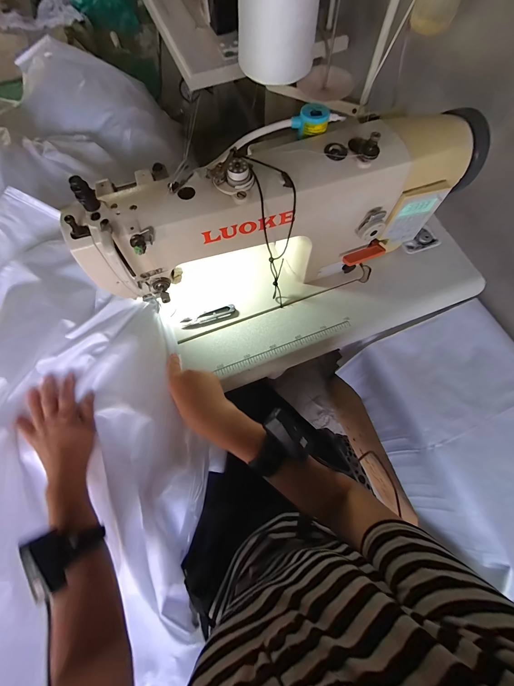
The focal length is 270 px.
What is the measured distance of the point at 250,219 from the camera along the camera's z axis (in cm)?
34.5

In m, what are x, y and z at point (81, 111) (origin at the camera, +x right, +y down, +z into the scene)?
(-0.755, -0.997, 1.156)

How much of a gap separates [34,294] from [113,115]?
114.7 cm

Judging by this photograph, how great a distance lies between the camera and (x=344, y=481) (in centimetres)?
36.6

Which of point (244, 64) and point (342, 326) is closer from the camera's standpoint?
point (342, 326)

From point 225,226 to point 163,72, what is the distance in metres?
2.22

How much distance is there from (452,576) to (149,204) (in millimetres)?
468

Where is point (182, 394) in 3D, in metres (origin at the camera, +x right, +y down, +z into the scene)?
(-0.110, 0.076, 0.395)

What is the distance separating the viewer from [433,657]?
0.558 ft

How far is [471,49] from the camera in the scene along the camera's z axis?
638 mm

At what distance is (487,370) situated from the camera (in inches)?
27.55

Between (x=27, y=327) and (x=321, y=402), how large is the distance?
3.540 feet

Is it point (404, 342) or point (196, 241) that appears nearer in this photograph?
point (196, 241)

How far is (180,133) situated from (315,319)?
1.71 metres

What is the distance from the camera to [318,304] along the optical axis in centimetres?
52.8

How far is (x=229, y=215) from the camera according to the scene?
33.3cm

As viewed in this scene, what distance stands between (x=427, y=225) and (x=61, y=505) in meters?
0.83

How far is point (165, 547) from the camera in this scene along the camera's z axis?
0.45 metres

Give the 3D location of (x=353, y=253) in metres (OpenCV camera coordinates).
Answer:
(0.174, -0.161, 0.484)

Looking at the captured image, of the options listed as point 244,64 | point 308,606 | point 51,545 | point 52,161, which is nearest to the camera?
point 308,606

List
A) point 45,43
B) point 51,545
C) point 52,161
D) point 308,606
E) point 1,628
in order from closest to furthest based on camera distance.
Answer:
point 308,606
point 51,545
point 1,628
point 52,161
point 45,43

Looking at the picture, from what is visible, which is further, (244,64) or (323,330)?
(244,64)

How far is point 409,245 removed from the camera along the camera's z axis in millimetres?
573
